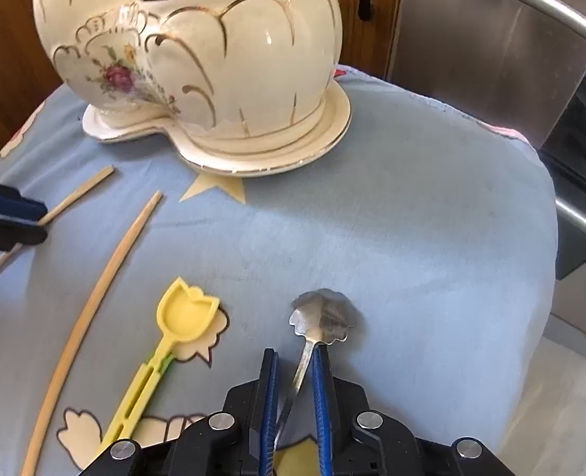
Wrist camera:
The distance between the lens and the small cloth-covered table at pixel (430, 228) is 6 inches.
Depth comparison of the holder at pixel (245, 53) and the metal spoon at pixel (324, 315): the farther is the metal spoon.
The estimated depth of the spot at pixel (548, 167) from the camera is 12 inches.
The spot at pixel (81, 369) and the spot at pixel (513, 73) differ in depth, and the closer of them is the spot at pixel (81, 369).
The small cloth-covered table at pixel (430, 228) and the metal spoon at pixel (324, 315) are 3 inches apart.
